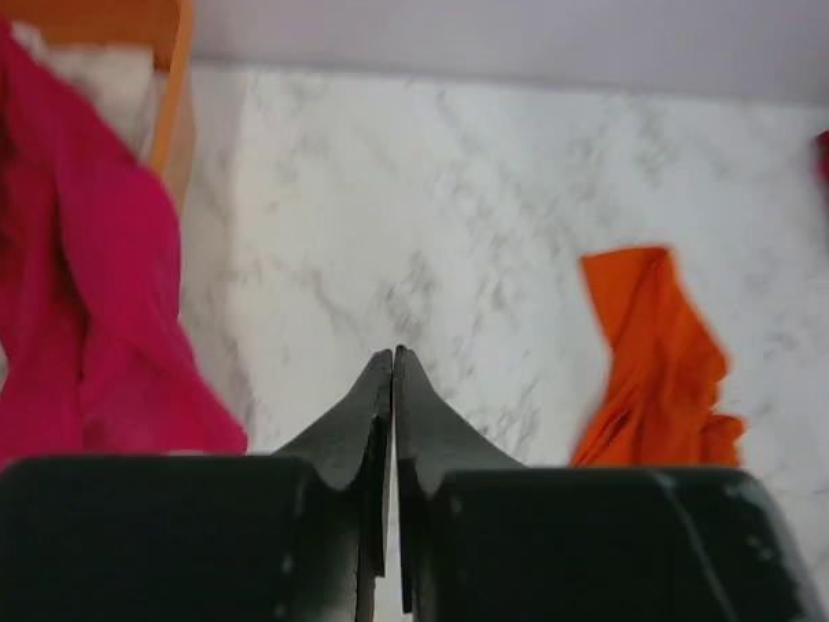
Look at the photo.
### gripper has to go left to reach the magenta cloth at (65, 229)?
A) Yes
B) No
A

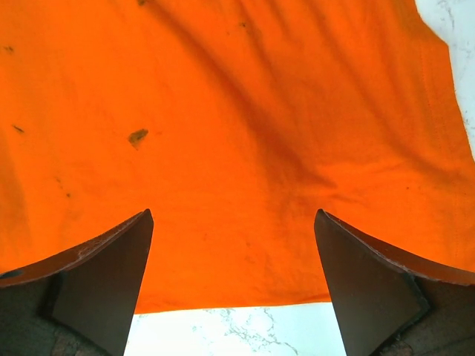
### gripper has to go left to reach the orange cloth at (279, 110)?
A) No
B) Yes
A

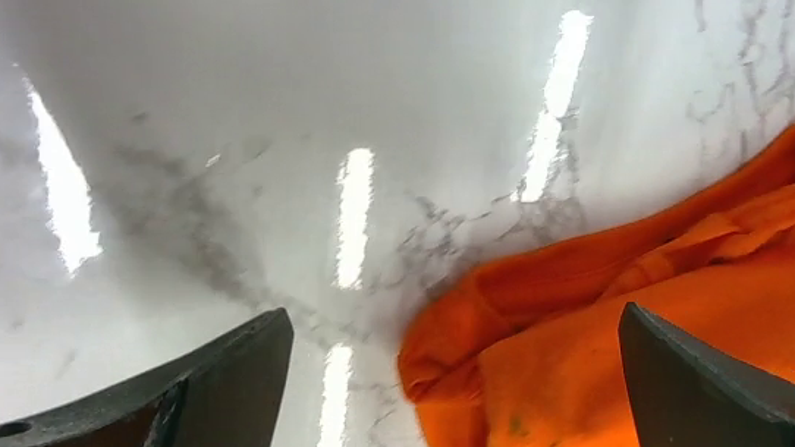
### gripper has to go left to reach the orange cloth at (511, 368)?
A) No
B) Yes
A

